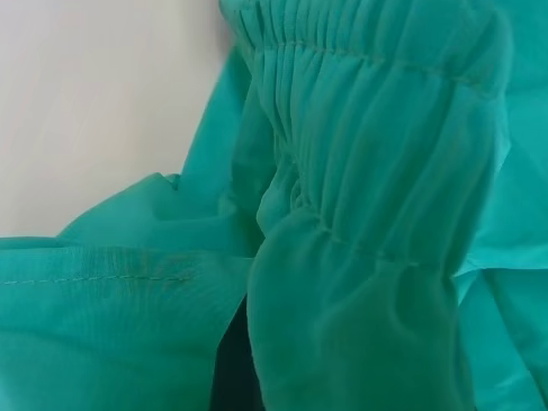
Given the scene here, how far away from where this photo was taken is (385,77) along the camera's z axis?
67 millimetres

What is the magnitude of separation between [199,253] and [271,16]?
0.053 metres

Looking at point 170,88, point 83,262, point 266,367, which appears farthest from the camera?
point 170,88

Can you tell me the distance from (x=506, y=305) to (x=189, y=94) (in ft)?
0.482

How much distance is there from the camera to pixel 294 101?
0.264 ft

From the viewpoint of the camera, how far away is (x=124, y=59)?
0.664ft

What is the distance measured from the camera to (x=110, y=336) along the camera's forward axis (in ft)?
0.307

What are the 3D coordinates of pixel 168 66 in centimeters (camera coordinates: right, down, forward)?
(-4.7, -6.2, 19.9)

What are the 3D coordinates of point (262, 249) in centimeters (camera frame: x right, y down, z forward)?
(-0.2, 0.7, 7.0)

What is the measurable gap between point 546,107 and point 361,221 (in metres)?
0.110

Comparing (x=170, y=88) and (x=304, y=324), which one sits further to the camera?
(x=170, y=88)

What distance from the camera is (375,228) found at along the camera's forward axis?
0.066 m

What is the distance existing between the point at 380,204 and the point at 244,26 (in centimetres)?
5.4

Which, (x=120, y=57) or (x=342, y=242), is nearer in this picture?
(x=342, y=242)

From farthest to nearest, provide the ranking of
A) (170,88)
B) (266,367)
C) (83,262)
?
(170,88), (83,262), (266,367)

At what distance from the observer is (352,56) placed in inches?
2.81

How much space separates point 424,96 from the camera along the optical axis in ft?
0.210

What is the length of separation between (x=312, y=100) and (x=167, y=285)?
51 mm

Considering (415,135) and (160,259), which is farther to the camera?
(160,259)

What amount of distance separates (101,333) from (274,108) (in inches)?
2.35

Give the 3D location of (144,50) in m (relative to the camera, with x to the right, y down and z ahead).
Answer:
(-0.059, -0.071, 0.203)

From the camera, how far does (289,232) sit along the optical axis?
0.070 meters

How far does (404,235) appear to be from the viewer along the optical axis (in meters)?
0.065
